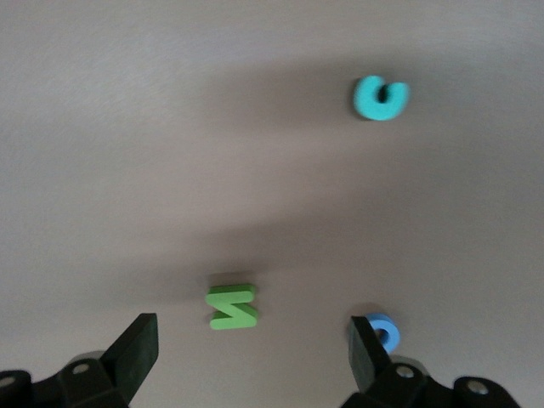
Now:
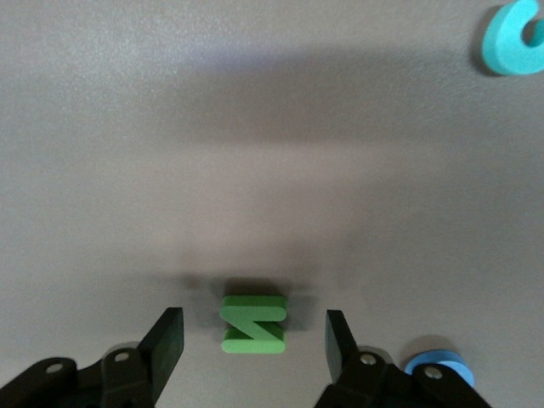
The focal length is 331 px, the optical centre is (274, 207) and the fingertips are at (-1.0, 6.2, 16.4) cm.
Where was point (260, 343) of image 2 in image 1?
[238, 320]
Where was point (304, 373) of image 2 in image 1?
[275, 340]
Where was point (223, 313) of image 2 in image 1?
[208, 299]
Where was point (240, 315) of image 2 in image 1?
[220, 300]
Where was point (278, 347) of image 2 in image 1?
[251, 321]
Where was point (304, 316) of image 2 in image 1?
[268, 295]
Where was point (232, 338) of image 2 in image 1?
[216, 318]
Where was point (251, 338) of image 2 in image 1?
[231, 317]
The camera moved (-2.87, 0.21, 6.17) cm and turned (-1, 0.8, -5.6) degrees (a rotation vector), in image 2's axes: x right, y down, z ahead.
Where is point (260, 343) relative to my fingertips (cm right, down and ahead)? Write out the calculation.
Match in image 1: (238, 320)
Lens distortion: small
Without the rotation = (238, 320) rotated by (1, -0.8, 5.6) degrees = (223, 310)
Parallax in x = 223 − 260 = -37 px
Pixels from centre = 223 − 274 = -51 px
Depth = (focal length × move right − pixels from centre × move ahead) ÷ parallax = (331 × (-2.87) − (-51) × 6.17) ÷ (-37) = (-949.97 − (-314.67)) ÷ (-37) = -635.3 ÷ (-37) = 17.2 cm
Right of the camera = (x − centre x) × depth ÷ focal length = (260 − 274) × 17.2 ÷ 331 = -0.7 cm
Down from the camera = (y − centre y) × depth ÷ focal length = (343 − 207) × 17.2 ÷ 331 = 7.1 cm
From the fingertips = (right, down, depth) − fingertips = (-0.7, 7.1, 17.2) − (-1.0, 6.2, 16.4) = (0.3, 0.9, 0.8) cm
Would closing now pinch that exact spot? maybe
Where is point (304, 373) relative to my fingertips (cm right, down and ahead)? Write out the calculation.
Match in image 1: (275, 340)
Lens distortion: small
Without the rotation = (275, 340) rotated by (1, -0.8, 5.6) degrees = (258, 333)
Parallax in x = 258 − 304 = -46 px
Pixels from centre = 258 − 274 = -16 px
Depth = (focal length × move right − pixels from centre × move ahead) ÷ parallax = (331 × (-2.87) − (-16) × 6.17) ÷ (-46) = (-949.97 − (-98.72)) ÷ (-46) = -851.25 ÷ (-46) = 18.5 cm
Right of the camera = (x − centre x) × depth ÷ focal length = (304 − 274) × 18.5 ÷ 331 = 1.7 cm
Down from the camera = (y − centre y) × depth ÷ focal length = (373 − 207) × 18.5 ÷ 331 = 9.3 cm
From the fingertips = (right, down, depth) − fingertips = (1.7, 9.3, 18.5) − (-1.0, 6.2, 16.4) = (2.7, 3.1, 2.1) cm
Would closing now pinch that exact spot? no
